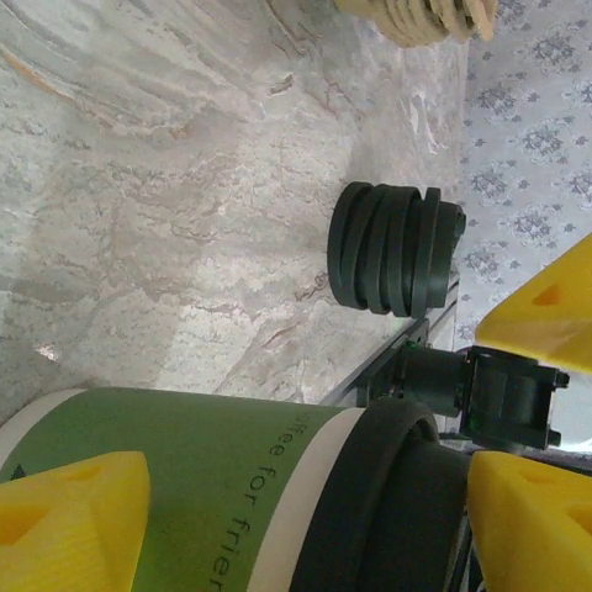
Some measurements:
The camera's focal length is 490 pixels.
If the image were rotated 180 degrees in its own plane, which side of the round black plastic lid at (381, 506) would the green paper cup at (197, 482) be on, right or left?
right

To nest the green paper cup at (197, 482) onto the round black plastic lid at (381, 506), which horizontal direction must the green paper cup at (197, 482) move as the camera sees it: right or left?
right

